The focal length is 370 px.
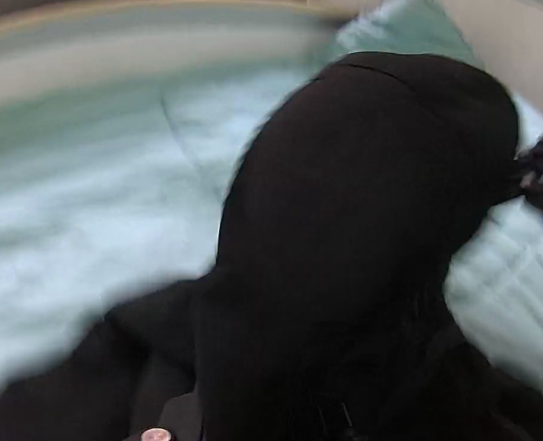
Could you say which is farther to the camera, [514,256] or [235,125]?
[235,125]

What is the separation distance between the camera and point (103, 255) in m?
0.42

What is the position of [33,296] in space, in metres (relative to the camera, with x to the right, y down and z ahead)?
(-0.272, 0.079, 0.349)

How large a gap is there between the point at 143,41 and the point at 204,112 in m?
0.21

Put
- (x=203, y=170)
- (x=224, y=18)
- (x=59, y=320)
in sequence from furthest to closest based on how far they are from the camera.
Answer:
(x=224, y=18)
(x=203, y=170)
(x=59, y=320)

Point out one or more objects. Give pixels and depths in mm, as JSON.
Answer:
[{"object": "pale green duvet", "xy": [37, 220], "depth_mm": 435}, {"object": "pillow", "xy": [406, 27], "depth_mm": 694}]

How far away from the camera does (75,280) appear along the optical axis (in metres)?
0.38

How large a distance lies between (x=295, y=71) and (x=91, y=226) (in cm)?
58.5

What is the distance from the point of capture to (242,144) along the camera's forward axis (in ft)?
2.06

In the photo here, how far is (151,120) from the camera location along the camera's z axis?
2.034 ft

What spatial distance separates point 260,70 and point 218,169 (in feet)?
1.10

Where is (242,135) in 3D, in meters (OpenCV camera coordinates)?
(-0.051, -0.154, 0.646)

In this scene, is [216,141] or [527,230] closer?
[527,230]

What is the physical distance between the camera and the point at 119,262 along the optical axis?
16.25 inches

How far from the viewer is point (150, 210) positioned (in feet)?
1.61

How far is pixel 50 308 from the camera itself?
34.2 centimetres

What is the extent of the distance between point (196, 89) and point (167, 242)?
15.10 inches

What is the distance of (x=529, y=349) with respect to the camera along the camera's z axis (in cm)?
37.0
